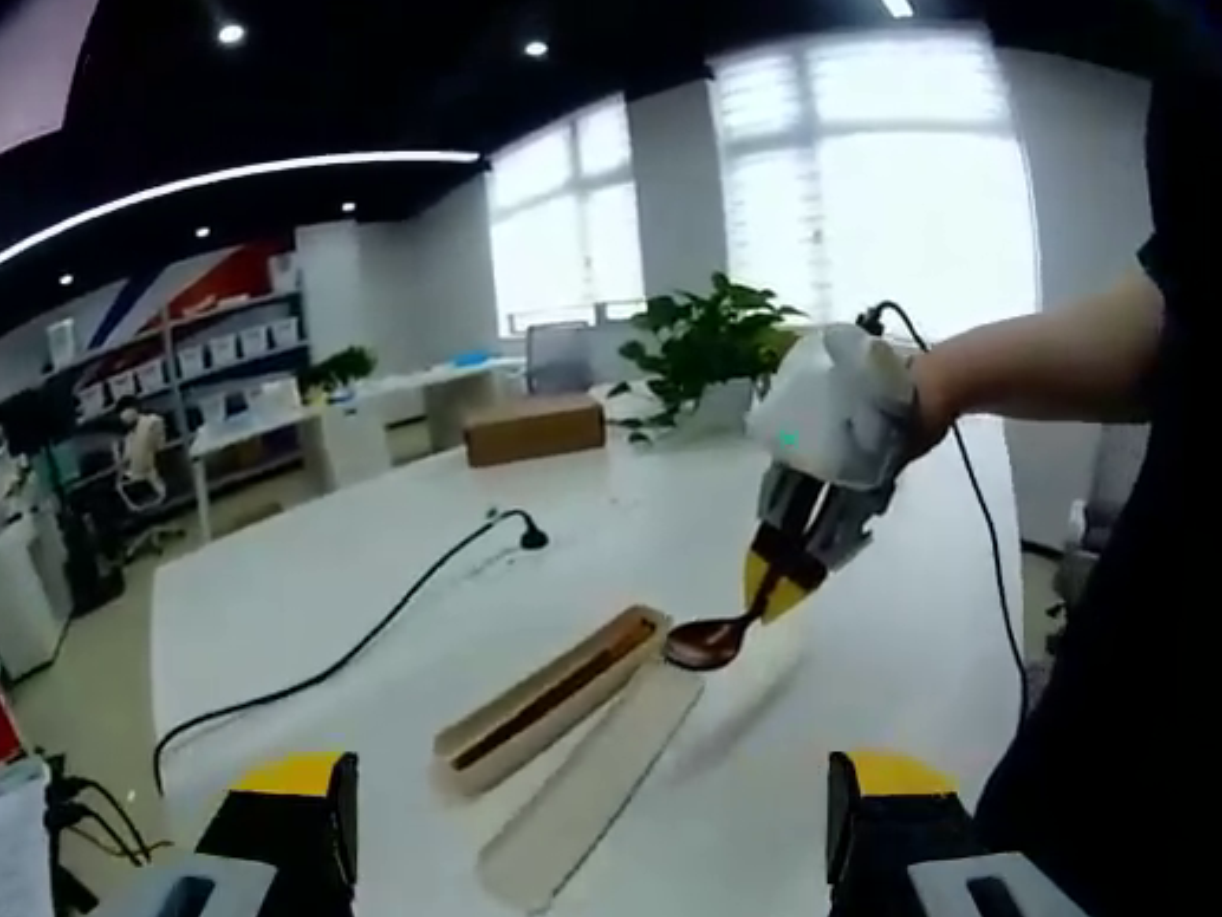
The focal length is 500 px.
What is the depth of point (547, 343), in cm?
306.4
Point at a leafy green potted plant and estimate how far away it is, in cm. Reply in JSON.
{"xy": [719, 341], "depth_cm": 102.9}
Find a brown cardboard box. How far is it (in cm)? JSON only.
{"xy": [547, 424], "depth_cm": 102.2}
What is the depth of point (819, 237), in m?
2.17
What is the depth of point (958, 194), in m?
1.57
